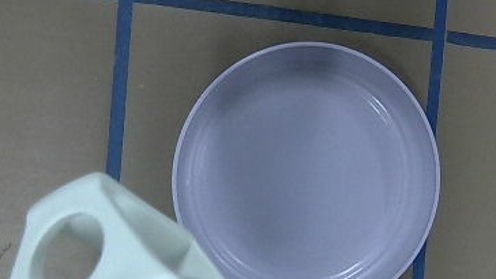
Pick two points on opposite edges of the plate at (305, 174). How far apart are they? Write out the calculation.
True span ≈ 19.8 cm
Opposite edges: (184, 123), (431, 222)
Apparent span = √((431 - 184)² + (222 - 123)²) = 266 px
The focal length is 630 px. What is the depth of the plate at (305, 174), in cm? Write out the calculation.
Distance = focal length · true span / apparent span = 630 · 19.8 / 266 = 46.9 cm
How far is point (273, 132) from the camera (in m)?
0.469
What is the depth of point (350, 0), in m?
0.482
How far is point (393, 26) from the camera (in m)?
0.490
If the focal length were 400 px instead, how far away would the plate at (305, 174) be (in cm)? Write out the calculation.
Distance = focal length · true span / apparent span = 400 · 19.8 / 266 = 29.8 cm
